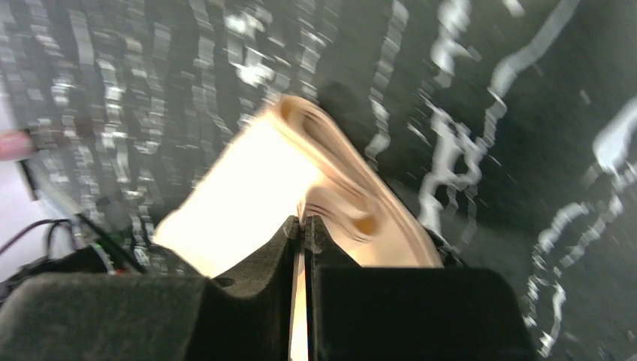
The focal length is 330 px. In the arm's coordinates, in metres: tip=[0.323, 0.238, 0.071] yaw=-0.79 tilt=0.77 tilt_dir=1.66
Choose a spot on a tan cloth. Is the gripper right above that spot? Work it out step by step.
Tan cloth: at (295, 137)
Where the gripper would land: (340, 196)
Offset right in the image ≈ -0.026 m
Offset up in the image ≈ 0.030 m
Image right, in the arm's axes = (cos(yaw), sin(yaw)) = (cos(-0.79), sin(-0.79)) = (0.704, -0.710)
Image up, in the arm's axes = (-sin(yaw), cos(yaw)) = (0.710, 0.704)
Move = offset right × image right + offset up × image up = -0.026 × (0.704, -0.710) + 0.030 × (0.710, 0.704) = (0.003, 0.040) m
Target = tip + move = (0.323, 0.238) + (0.003, 0.040) = (0.326, 0.278) m
Length of the move = √(0.003² + 0.040²) = 0.040 m
Lined up (within 0.02 m)? 0.040 ≥ 0.02, so no
